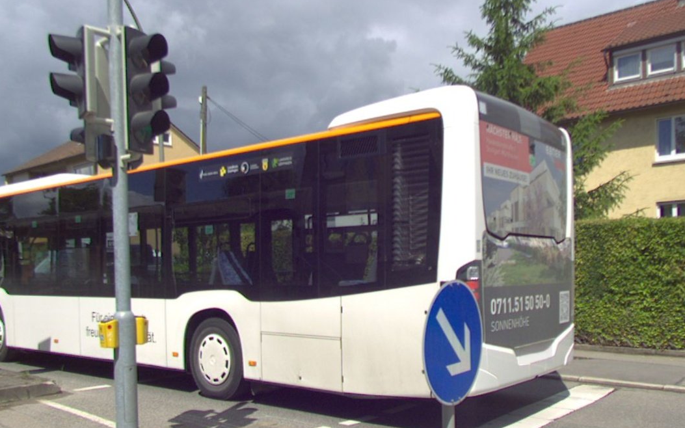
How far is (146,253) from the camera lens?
972 cm

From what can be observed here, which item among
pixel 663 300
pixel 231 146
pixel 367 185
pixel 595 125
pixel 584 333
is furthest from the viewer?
pixel 663 300

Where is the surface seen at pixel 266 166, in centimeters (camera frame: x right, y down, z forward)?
(-80, -47, 689)

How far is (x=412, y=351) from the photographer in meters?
5.64

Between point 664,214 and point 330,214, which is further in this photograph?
point 664,214

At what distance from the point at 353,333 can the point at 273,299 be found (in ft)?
3.58

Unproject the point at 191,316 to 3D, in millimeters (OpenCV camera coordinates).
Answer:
(-1782, 1175, 7597)

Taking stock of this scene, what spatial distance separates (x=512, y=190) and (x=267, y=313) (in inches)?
116

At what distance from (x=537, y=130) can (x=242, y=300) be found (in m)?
3.52

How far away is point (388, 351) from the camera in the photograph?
5.78 m

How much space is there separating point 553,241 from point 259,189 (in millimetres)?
3176

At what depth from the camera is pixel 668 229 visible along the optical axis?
973 centimetres

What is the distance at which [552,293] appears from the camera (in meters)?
5.40

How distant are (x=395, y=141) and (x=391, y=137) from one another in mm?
58

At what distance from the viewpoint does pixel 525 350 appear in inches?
198

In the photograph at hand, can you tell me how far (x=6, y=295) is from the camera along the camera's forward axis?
421 inches

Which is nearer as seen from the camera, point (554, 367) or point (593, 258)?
point (554, 367)

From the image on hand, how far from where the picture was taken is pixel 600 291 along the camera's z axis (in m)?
6.39

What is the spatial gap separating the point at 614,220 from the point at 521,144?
7.66 feet

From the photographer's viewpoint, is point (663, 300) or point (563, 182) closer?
point (563, 182)

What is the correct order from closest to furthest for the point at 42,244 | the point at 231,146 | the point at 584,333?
the point at 584,333, the point at 231,146, the point at 42,244

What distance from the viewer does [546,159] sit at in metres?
5.51

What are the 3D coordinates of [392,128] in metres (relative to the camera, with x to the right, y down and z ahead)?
(0.46, -0.75, 6.02)
